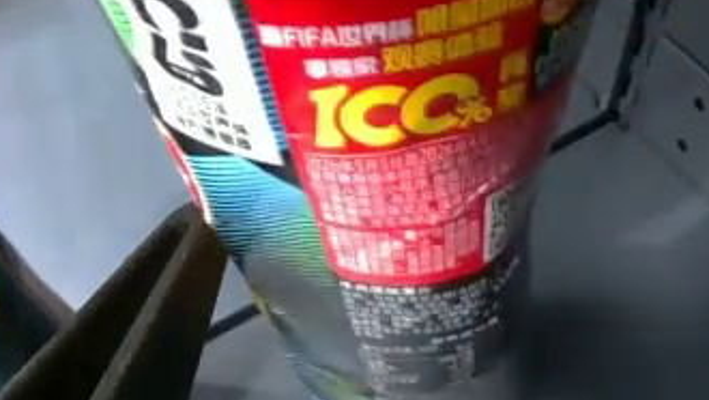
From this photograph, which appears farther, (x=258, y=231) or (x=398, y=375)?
(x=398, y=375)

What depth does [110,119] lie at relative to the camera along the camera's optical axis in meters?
0.342

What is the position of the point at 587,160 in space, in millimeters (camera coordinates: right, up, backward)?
(102, 17, -295)

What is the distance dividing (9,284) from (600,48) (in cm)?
22.3

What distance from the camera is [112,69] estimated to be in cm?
36.1

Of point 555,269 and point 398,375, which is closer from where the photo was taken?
point 398,375

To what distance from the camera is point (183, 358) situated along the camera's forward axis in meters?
0.105

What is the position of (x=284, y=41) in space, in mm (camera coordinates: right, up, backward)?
(-6, 14, -65)

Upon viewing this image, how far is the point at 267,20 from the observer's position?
0.063m

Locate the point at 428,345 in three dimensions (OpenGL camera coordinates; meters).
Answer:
(0.013, -0.025, -0.121)

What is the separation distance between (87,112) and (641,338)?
0.870ft

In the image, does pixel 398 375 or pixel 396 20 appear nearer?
pixel 396 20

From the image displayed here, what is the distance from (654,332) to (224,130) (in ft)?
0.733

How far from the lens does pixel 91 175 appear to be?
0.324 m

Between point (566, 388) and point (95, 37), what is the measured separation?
28.5 centimetres

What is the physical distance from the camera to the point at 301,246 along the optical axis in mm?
96

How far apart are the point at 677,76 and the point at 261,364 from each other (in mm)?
186

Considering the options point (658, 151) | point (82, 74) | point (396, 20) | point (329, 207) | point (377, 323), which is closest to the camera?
point (396, 20)

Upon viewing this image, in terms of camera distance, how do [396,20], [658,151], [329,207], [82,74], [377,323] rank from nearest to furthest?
[396,20] → [329,207] → [377,323] → [658,151] → [82,74]

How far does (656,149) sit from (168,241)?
0.219 m

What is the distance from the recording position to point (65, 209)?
314 mm

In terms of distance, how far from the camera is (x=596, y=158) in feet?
0.964

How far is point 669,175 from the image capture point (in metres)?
0.270
